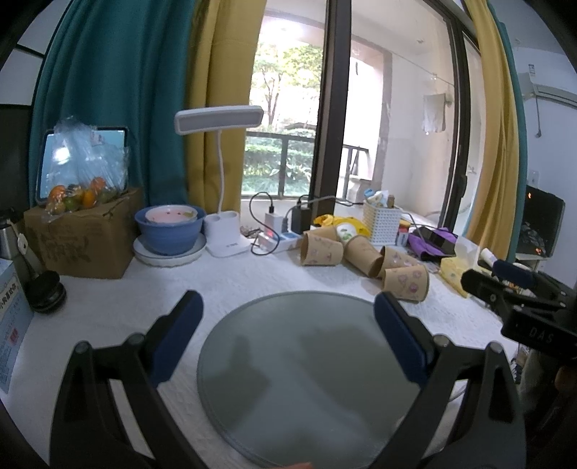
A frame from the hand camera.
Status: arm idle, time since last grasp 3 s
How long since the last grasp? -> The last grasp was 3 seconds ago.
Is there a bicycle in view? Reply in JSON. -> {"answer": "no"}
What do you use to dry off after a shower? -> A towel
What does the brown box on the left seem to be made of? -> Cardboard
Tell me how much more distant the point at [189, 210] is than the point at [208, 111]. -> 18.8 centimeters.
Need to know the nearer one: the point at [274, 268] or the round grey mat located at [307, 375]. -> The round grey mat located at [307, 375].
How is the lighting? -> Bright daylight comes in through the window, and the scene is well lit.
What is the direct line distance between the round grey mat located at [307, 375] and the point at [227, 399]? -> 9.6 centimeters.
